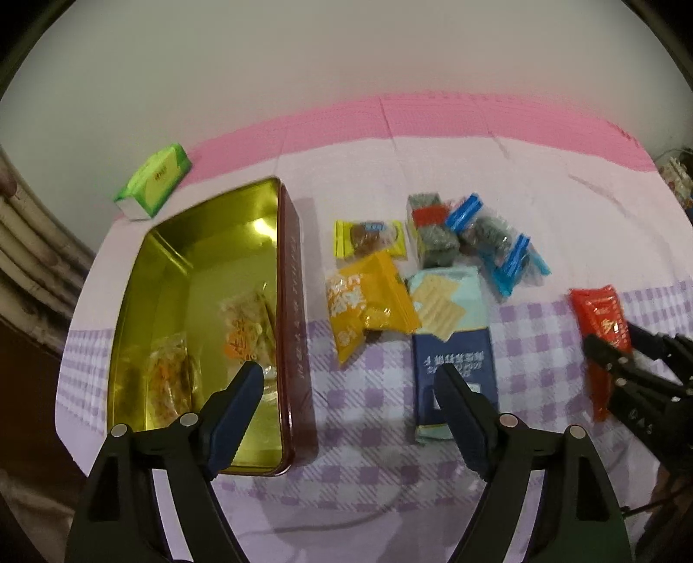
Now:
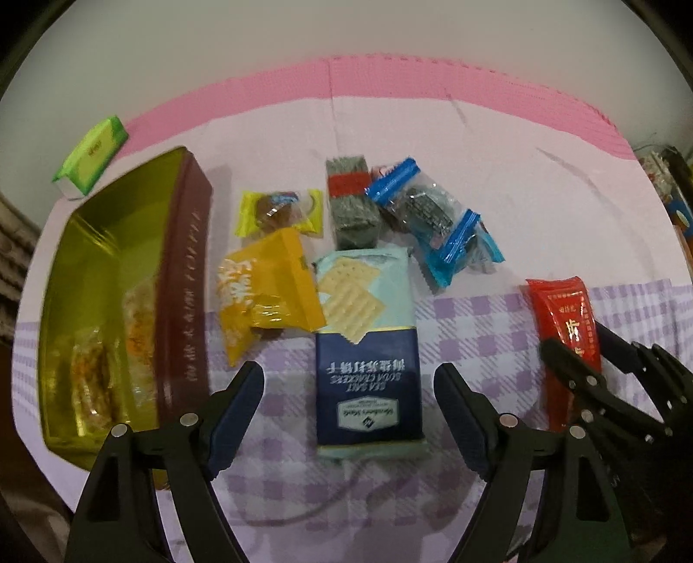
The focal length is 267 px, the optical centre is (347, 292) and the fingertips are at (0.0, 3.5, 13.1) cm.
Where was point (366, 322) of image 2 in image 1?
[451, 324]
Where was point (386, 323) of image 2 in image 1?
[467, 325]
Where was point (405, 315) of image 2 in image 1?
[481, 318]
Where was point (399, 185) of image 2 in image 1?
[469, 216]
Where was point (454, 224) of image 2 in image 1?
[512, 246]
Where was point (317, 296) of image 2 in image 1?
[412, 305]
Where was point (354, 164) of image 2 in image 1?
[432, 199]
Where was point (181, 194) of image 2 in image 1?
[282, 218]
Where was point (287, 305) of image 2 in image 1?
[390, 311]
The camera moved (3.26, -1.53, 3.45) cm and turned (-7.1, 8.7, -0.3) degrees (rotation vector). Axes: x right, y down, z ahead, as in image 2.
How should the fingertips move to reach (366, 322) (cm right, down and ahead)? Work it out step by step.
Same point in image 1: (451, 324)
Lens distortion: too large to triangulate
Depth by eye: about 13.7 cm
Right of the camera = (x - centre x) * depth / focal length = (366 - 347) * 13.7 / 267 = 1.0 cm
Down from the camera = (y - centre y) * depth / focal length = (322 - 292) * 13.7 / 267 = 1.5 cm
From the fingertips = (right, down, depth) - fingertips = (1.0, 1.5, 13.7) - (0.0, 3.5, 13.1) = (1.0, -2.0, 0.6) cm
If I closed now, would that point be between the fingertips? maybe
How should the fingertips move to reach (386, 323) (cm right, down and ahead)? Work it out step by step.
Same point in image 1: (467, 325)
Lens distortion: too large to triangulate
Depth by eye: about 13.6 cm
Right of the camera = (x - centre x) * depth / focal length = (386 - 347) * 13.6 / 267 = 2.0 cm
Down from the camera = (y - centre y) * depth / focal length = (323 - 292) * 13.6 / 267 = 1.6 cm
From the fingertips = (right, down, depth) - fingertips = (2.0, 1.6, 13.6) - (0.0, 3.5, 13.1) = (2.0, -1.9, 0.5) cm
If I closed now, would that point be between the fingertips? maybe
